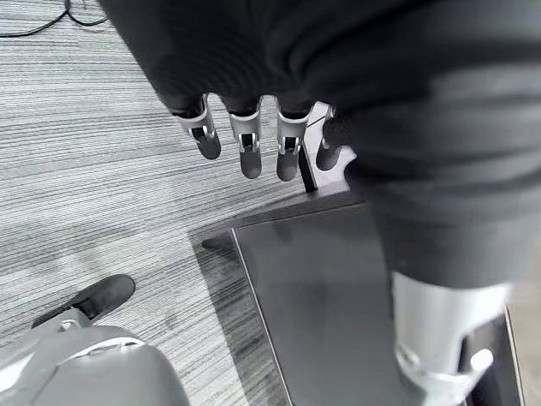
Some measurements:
For this image, determine the depth of the point at column 484, row 133. (in meters) A rough figure will do.
0.05
How far does the camera sit from the point at column 490, row 277? (in meters) A rough figure will do.
0.06
Which of the two, the point at column 413, row 275 or the point at column 140, row 109, is further from the camera?
point at column 140, row 109
In the actual world, the point at column 82, row 92 is how far from the point at column 484, row 133? (in meters) A rough figure will do.
0.72
camera to the point at column 289, row 80 distance pls
(in meters) A rough figure will do.
0.07
Kindly provide the distance between the point at column 289, row 80 and the point at column 490, row 277. (in meters) A rough figure will do.
0.07
Find the distance between the point at column 395, row 251 and the point at column 140, row 109. (in meters) A rough figure will do.
0.69
What's the camera's distance to the point at column 82, row 92? (in meters) A rough figure will do.
0.58
